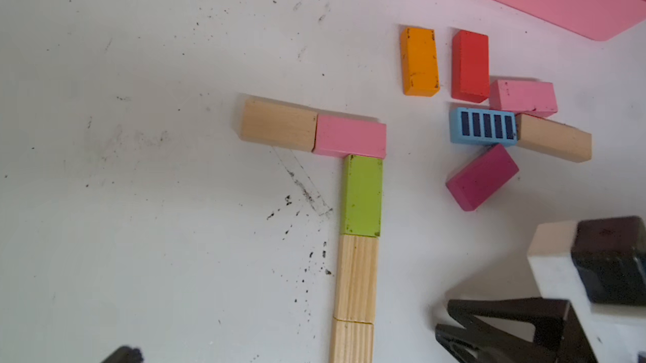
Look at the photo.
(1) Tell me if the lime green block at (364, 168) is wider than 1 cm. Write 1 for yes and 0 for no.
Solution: 1
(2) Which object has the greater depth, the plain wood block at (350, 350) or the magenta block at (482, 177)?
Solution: The magenta block
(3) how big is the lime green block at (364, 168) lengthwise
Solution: Approx. 5.9 cm
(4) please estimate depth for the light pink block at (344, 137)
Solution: Approx. 27.6 cm
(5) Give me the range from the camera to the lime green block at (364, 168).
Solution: Approx. 27.4 cm
